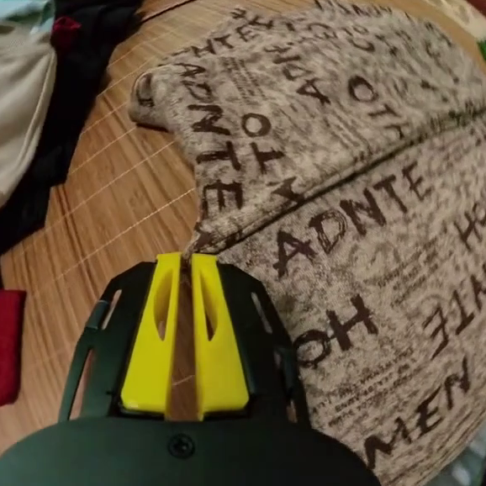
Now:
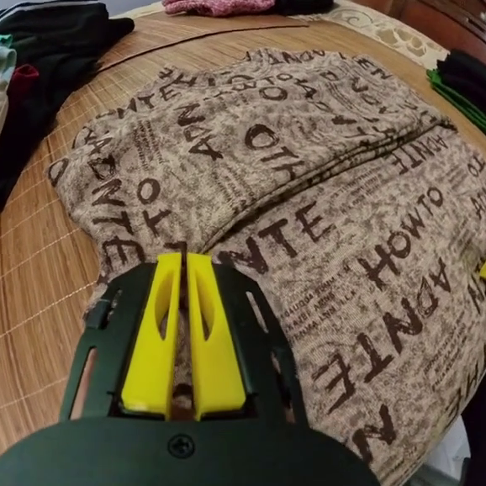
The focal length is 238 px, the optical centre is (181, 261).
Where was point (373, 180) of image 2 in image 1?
[457, 148]
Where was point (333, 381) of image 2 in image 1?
[434, 332]
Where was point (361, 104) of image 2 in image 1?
[437, 71]
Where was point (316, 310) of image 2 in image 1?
[425, 265]
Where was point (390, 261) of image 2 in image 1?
[475, 227]
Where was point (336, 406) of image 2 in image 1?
[435, 356]
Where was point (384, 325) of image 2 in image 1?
[470, 285]
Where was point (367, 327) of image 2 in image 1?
[459, 285]
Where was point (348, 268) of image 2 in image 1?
[446, 229]
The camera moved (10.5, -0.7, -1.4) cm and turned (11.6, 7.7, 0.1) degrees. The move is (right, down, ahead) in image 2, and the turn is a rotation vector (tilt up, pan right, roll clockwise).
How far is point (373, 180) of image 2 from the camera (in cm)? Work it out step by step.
Match in image 1: (457, 148)
Lens distortion: too large to triangulate
Depth by eye ≈ 27.5 cm
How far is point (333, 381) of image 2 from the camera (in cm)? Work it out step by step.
Match in image 1: (434, 332)
Lens distortion: too large to triangulate
Depth by eye ≈ 19.1 cm
